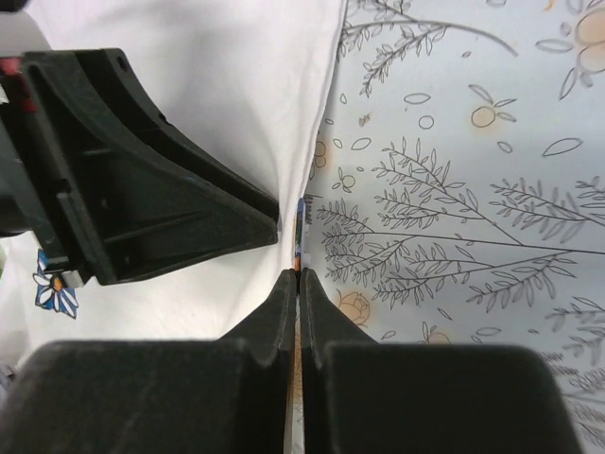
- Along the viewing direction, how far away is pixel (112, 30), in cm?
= 28.8
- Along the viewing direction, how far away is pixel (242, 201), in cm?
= 18.1
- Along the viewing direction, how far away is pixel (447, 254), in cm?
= 15.8
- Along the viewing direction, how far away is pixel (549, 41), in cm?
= 12.8
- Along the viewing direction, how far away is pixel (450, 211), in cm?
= 15.5
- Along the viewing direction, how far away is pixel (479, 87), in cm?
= 14.3
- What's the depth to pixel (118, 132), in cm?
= 15.0
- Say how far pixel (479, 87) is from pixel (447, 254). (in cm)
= 6.8
